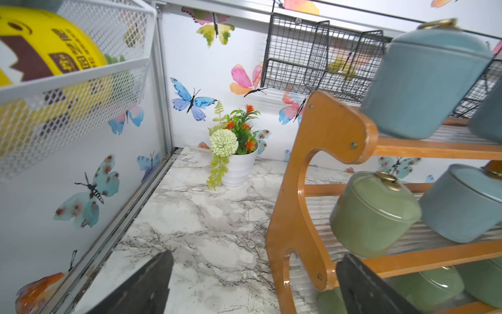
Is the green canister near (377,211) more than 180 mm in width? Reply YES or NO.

NO.

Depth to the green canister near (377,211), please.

183 mm.

